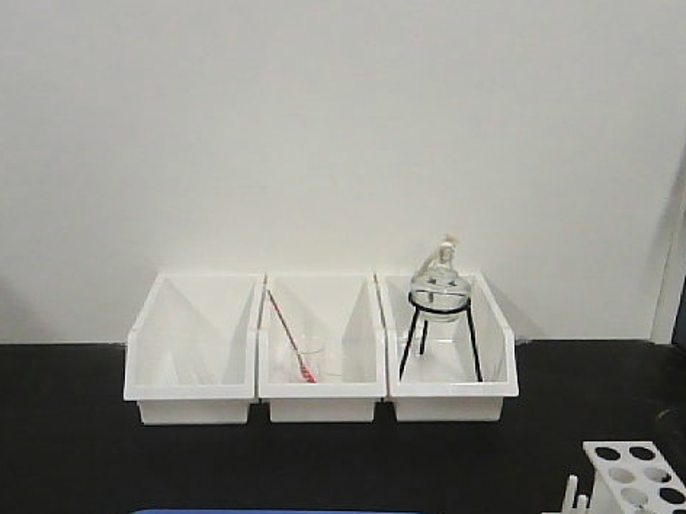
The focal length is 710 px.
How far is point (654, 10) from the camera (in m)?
0.902
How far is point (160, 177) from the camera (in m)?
0.969
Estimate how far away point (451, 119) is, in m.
0.951
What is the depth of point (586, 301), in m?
1.066
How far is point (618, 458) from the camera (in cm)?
68.9
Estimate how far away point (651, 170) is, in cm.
98.9
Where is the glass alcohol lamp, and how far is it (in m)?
(439, 292), 0.936 m
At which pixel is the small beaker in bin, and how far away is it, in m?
(294, 372), 0.983 m
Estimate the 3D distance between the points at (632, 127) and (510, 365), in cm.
38.0
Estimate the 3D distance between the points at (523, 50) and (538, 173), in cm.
16.5
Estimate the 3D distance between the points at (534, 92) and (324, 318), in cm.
42.4
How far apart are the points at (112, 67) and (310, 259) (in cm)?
36.5
